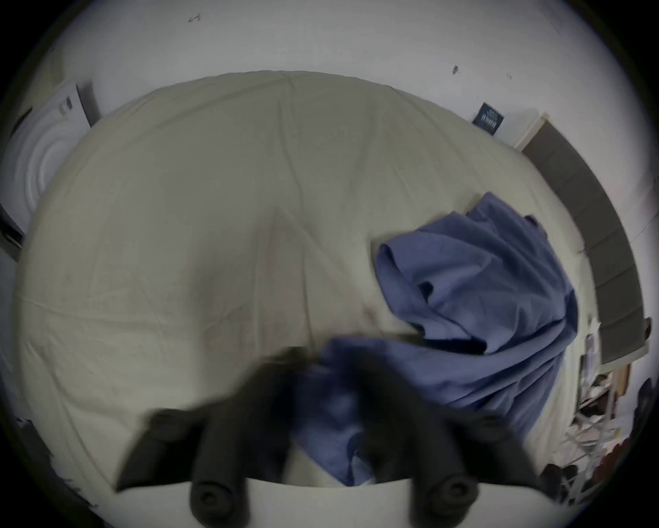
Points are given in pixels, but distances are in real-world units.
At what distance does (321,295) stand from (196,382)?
0.346 feet

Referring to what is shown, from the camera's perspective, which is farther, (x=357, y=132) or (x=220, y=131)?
(x=357, y=132)

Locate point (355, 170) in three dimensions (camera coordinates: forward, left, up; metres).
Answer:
(0.190, -0.027, 0.099)

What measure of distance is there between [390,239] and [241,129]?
0.745 feet

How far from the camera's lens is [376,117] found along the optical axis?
10.82 inches

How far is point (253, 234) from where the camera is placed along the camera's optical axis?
0.139 metres

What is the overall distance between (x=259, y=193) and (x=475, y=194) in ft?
0.980

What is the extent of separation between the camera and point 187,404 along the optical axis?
0.085 m

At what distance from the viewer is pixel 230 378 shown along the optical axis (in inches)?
3.88

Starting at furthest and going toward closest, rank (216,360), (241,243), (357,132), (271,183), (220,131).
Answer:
(357,132) → (220,131) → (271,183) → (241,243) → (216,360)

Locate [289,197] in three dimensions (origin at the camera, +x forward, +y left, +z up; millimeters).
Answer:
(159, 35, 58)

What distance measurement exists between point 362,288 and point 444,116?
65.6cm

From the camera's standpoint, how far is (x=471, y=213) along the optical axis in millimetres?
199

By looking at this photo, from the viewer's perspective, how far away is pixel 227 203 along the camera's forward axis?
14.6cm

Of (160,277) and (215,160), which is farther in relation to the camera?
(215,160)

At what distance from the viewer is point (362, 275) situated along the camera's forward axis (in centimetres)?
14.2

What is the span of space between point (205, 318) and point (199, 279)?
28mm

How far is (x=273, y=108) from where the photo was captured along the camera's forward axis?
233 millimetres

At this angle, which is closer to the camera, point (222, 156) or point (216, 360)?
point (216, 360)

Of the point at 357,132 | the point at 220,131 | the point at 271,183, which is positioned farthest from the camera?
the point at 357,132

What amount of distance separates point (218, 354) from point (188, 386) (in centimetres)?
3.5

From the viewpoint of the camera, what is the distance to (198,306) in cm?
11.2

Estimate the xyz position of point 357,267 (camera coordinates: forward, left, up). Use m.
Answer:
(0.143, -0.021, -0.002)
